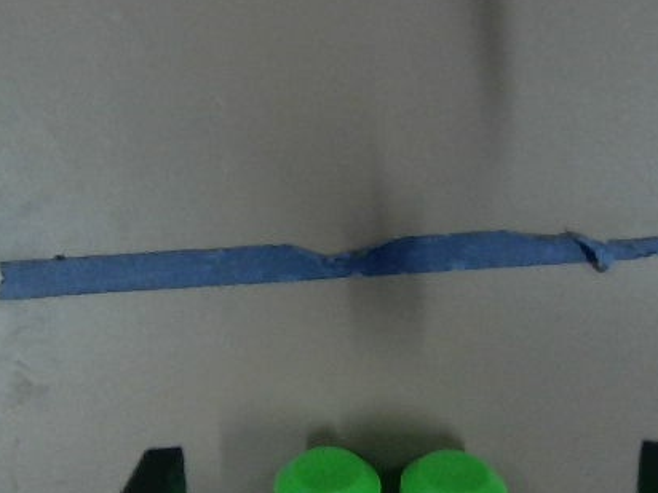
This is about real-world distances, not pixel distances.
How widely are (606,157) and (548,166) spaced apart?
14 mm

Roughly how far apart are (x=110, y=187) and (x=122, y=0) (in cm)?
4.4

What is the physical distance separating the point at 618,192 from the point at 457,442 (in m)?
0.08

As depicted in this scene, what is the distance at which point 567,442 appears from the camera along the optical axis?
0.20m

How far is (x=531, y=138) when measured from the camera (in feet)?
0.57

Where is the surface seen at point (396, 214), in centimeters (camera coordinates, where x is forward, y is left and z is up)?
(18.1, -1.7, 0.8)

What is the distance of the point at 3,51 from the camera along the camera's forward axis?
0.17 meters

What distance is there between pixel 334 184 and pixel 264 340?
46 millimetres

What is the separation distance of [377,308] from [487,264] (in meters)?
0.03

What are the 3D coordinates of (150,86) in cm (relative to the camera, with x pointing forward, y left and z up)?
(17.0, 4.1, 3.7)

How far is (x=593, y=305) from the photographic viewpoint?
18.9 cm

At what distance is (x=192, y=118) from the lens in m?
0.17

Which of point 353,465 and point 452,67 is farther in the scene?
point 353,465

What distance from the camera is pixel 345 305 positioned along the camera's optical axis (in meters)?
0.19

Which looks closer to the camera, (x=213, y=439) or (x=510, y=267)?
(x=510, y=267)

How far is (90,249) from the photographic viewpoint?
0.609 ft

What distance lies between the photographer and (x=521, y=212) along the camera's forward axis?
18.0cm

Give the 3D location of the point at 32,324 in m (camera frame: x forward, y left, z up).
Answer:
(0.194, 0.075, -0.020)

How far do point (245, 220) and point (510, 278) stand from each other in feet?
0.22

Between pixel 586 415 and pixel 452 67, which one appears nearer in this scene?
pixel 452 67

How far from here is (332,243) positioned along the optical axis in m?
0.18
